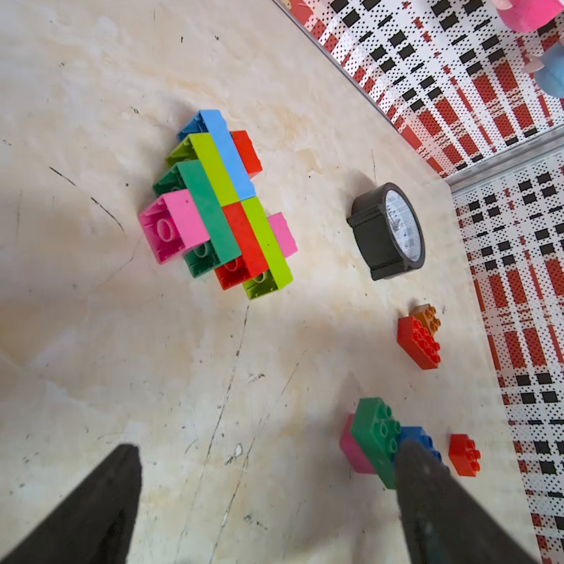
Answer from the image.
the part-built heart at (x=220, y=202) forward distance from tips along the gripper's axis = 15.7 cm
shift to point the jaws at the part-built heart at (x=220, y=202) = 2.9 cm left and 1.8 cm up
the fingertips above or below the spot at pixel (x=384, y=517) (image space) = above
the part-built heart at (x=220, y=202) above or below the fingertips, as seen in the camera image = above
